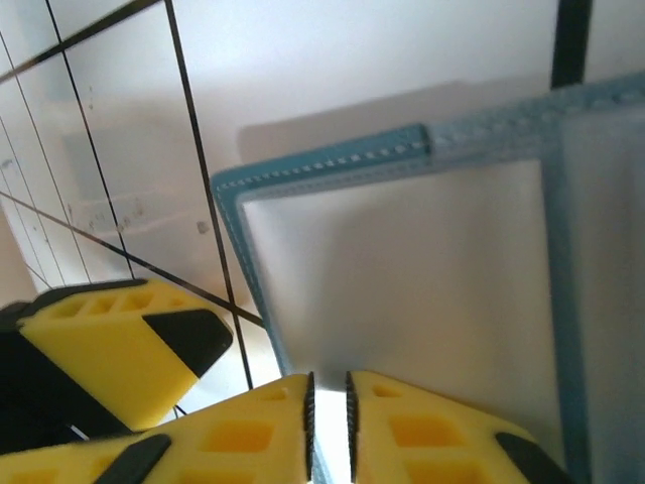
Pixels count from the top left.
how far the spot at <107, 324> from the top pocket page @ <403, 273>
Tell me briefly.
Somewhere around 9.6 cm.
Along the viewing direction, how far away is the top pocket page @ <403, 273>? Tell me briefly.
Somewhere near 7.5 cm.
nearer the camera? the spot at <107, 324> or the spot at <250, 387>
Answer in a sentence.
That would be the spot at <107, 324>.
Find the distance between the spot at <106, 216> and the camera. Tell me briefly.
About 21.2 cm.
